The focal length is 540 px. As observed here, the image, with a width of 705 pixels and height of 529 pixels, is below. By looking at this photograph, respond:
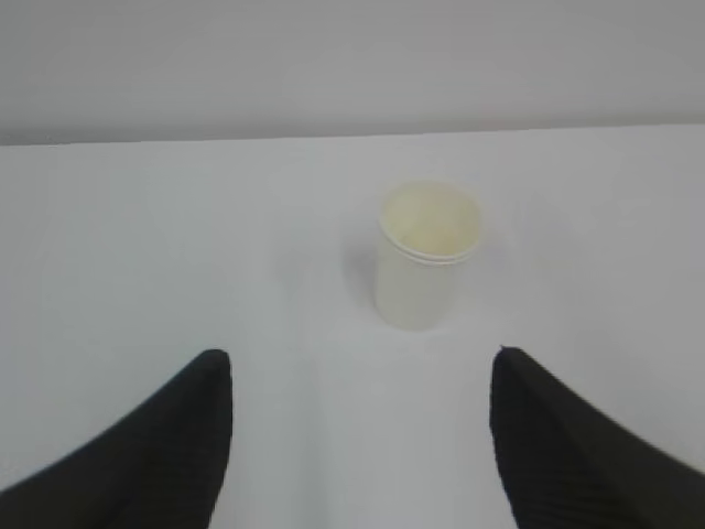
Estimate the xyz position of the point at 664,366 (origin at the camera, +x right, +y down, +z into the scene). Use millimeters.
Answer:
(206, 79, 361)

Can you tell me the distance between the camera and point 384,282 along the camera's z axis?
34.2cm

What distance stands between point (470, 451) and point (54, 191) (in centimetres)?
37.9

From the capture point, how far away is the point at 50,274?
38.6cm

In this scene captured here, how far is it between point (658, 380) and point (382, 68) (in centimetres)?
34.4

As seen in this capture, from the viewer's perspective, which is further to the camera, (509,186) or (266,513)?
(509,186)

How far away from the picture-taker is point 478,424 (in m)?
0.324

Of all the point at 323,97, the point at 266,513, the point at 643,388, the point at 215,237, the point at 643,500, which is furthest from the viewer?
the point at 323,97

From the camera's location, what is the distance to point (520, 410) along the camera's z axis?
102 mm

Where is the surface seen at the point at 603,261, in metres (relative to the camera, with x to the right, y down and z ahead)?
(0.197, 0.012, 0.428)

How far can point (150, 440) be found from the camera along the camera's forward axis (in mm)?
81

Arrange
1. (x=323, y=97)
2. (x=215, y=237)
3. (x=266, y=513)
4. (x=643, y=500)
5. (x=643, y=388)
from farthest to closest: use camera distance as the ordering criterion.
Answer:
(x=323, y=97) → (x=215, y=237) → (x=643, y=388) → (x=266, y=513) → (x=643, y=500)

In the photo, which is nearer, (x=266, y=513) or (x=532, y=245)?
(x=266, y=513)

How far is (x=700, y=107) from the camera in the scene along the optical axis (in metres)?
0.589

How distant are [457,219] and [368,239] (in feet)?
0.342

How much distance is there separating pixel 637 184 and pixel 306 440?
38.5 cm

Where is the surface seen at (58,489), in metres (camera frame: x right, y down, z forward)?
(-0.037, 0.030, 0.068)

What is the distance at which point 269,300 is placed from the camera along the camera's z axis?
15.03 inches

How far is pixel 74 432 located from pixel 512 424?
0.926ft

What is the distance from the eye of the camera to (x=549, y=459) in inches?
3.53

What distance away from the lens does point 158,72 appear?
490mm

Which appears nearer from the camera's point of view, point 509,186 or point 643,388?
point 643,388

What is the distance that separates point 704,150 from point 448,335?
1.227 feet
